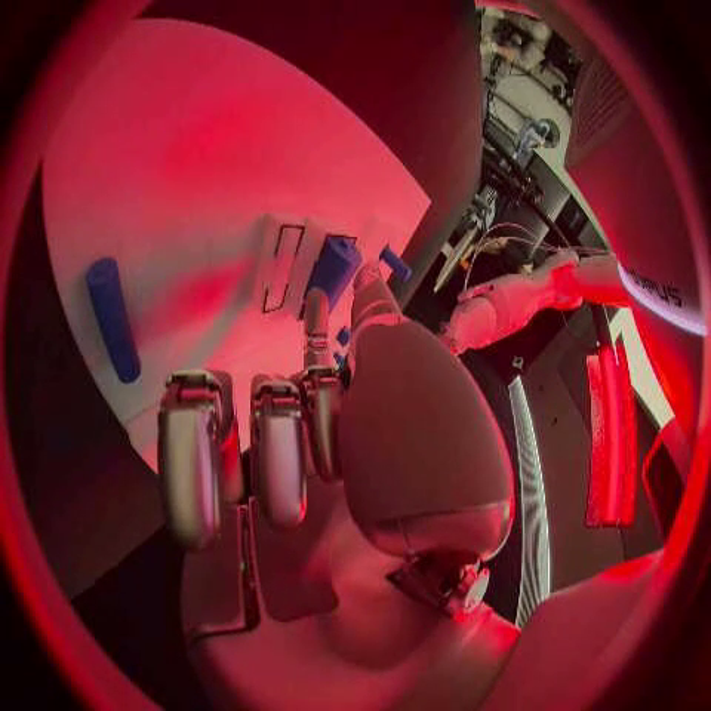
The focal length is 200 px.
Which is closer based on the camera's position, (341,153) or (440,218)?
(341,153)

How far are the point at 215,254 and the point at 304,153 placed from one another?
0.068m

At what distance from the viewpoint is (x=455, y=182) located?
1.029 feet

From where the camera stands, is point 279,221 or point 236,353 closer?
point 279,221

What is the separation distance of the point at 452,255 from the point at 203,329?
1801 mm

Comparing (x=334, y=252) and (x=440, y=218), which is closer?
(x=334, y=252)

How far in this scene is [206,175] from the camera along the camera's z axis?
0.061m

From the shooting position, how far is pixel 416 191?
0.223 meters

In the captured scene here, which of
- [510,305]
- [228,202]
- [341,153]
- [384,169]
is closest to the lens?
[228,202]

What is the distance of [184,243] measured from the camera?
7.1 cm

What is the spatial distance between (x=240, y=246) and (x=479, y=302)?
451 millimetres

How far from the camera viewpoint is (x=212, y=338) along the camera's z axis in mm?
122

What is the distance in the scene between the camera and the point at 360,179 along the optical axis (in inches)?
5.47

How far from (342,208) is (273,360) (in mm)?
144

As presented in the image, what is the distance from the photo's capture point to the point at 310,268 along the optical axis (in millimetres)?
141

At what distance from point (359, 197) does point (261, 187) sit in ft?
0.307

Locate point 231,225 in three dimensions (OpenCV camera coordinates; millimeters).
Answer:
(-63, -56, 88)

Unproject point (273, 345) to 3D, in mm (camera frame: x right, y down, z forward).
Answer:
(-78, -8, 195)

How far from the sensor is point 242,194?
8.1cm

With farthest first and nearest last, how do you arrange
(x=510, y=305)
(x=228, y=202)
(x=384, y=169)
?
(x=510, y=305)
(x=384, y=169)
(x=228, y=202)

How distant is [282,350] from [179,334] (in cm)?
12.2

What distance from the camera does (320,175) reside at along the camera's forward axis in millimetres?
110

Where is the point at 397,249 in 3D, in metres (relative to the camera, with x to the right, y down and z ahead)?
(0.077, -0.137, 0.299)
